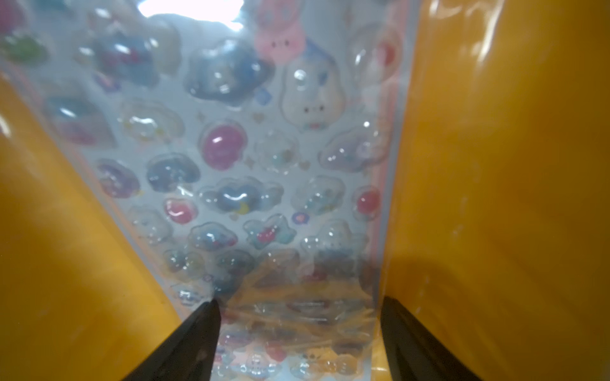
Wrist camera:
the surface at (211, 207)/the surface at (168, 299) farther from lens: surface at (168, 299)
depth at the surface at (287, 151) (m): 0.07
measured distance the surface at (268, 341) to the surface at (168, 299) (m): 0.05
